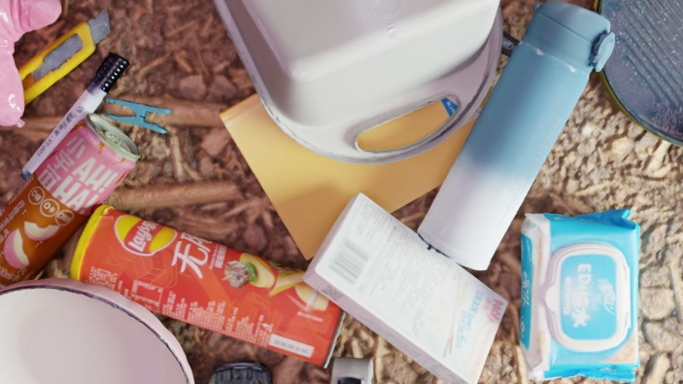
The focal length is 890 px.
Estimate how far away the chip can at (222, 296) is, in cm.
71.6
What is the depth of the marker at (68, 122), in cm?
74.2
